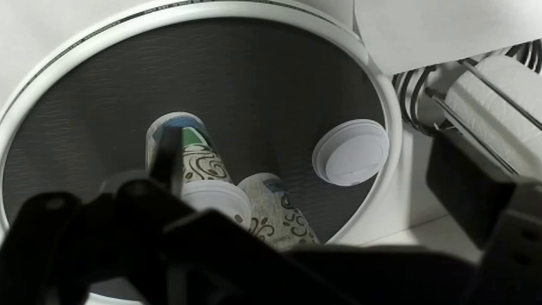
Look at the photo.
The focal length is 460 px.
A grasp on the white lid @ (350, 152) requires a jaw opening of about 88 millimetres.
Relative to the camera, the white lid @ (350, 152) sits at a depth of 509 millimetres.
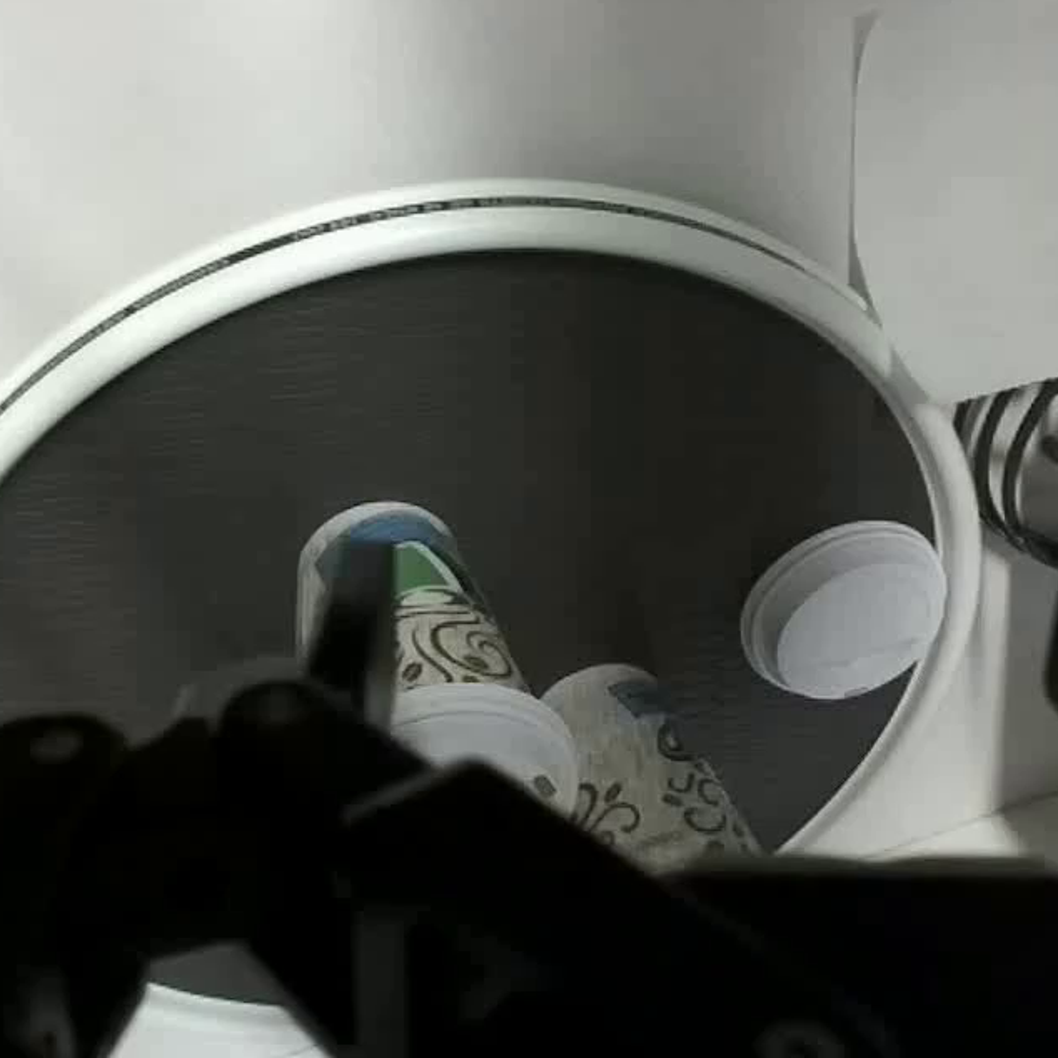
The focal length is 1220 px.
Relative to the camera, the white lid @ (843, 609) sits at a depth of 509 millimetres.
